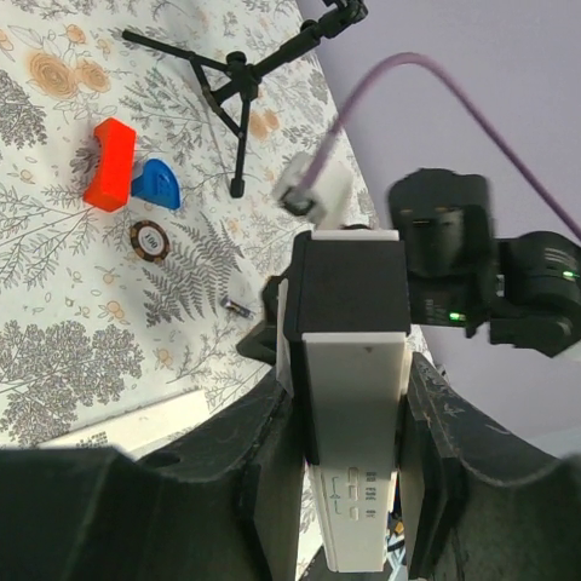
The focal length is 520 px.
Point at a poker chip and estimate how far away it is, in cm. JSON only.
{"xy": [148, 236], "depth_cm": 47.1}
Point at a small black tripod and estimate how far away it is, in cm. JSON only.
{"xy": [245, 73], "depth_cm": 54.6}
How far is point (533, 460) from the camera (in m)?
0.072
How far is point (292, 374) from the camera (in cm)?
10.2
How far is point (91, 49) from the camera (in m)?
0.471
